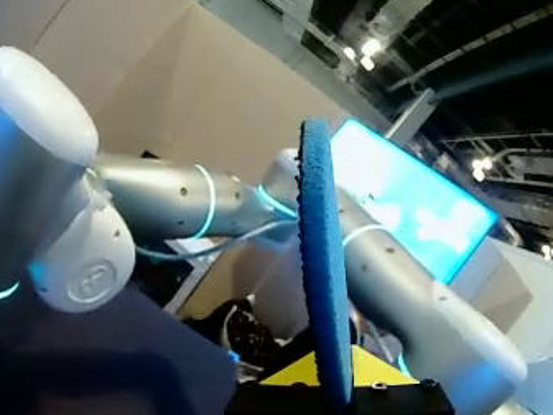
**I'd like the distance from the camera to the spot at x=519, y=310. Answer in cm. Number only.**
232.7

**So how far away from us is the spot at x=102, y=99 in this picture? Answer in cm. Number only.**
233.2

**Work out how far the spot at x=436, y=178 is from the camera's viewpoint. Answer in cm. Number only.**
165.5

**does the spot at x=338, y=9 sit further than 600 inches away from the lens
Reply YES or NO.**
NO

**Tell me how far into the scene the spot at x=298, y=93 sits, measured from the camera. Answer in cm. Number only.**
227.4

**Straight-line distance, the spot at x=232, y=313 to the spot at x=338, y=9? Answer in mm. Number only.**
8013

